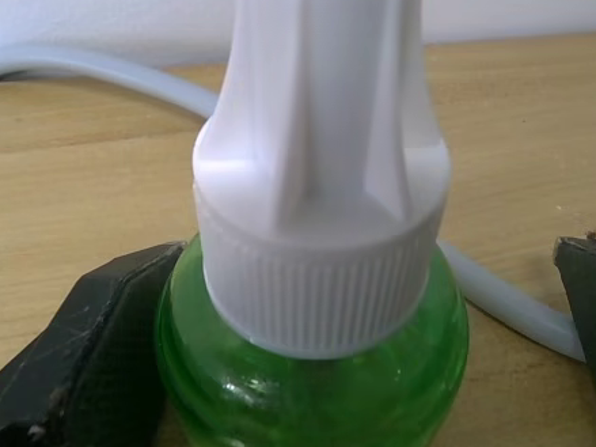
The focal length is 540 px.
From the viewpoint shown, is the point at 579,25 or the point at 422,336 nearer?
the point at 422,336

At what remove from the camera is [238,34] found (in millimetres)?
57

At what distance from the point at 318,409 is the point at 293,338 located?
0.01 meters

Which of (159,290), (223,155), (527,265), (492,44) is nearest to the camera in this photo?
(223,155)

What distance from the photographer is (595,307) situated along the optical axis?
85 mm

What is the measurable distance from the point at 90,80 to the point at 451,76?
10.8 centimetres

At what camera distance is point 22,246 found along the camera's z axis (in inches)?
4.54

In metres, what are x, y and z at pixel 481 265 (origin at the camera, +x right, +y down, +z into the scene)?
(0.038, 0.009, 0.111)

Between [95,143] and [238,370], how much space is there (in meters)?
0.09

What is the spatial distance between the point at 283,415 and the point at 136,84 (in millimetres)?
107

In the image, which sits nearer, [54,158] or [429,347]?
[429,347]

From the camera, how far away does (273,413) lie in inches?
2.59

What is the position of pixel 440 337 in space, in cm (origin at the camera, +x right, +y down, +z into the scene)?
(1.9, 1.5, 7.2)

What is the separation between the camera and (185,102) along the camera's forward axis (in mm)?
141

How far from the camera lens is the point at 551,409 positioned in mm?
92

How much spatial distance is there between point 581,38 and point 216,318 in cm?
18.0

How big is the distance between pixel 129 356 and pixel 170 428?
0.02 meters

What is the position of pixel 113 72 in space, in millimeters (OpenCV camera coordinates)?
(-49, -40, 144)

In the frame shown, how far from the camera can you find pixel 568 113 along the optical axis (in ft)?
0.51

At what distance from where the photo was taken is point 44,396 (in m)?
0.06

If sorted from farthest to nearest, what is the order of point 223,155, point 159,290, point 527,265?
point 527,265 > point 159,290 > point 223,155

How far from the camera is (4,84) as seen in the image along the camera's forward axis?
15.1cm

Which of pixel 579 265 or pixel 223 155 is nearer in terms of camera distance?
pixel 223 155
